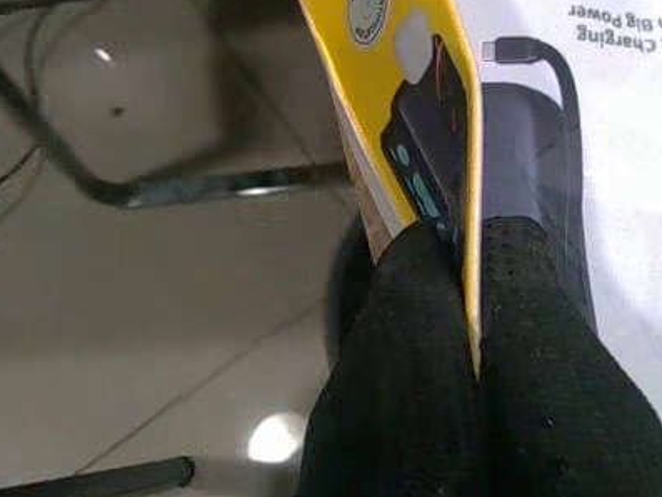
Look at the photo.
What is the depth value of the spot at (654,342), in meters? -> 0.109 meters or so.
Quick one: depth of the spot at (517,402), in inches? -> I'd estimate 2.4 inches.
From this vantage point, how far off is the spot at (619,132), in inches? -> 4.7 inches, roughly.
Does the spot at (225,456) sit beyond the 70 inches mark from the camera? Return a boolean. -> false
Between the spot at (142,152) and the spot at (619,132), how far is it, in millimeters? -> ~748 millimeters
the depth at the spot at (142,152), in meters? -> It's about 0.809 meters away.
